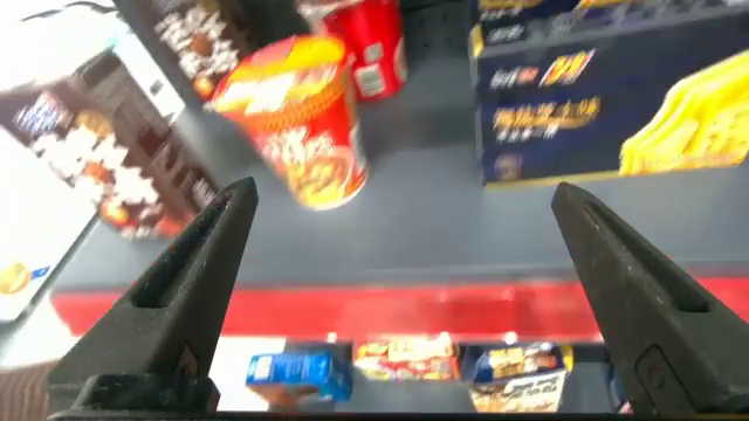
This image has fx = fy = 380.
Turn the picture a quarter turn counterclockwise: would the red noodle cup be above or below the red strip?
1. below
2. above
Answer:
1
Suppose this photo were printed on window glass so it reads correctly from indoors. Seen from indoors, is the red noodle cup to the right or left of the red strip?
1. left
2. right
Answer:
1
